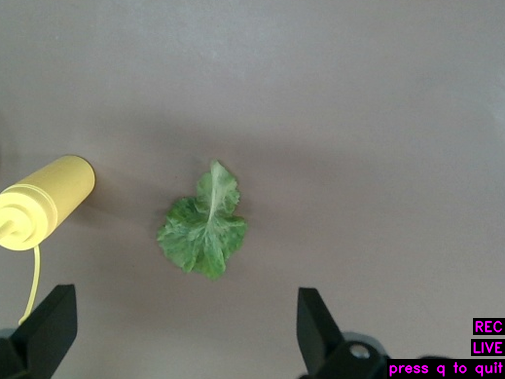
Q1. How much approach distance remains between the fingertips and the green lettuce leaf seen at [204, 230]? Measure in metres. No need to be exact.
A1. 0.35 m.

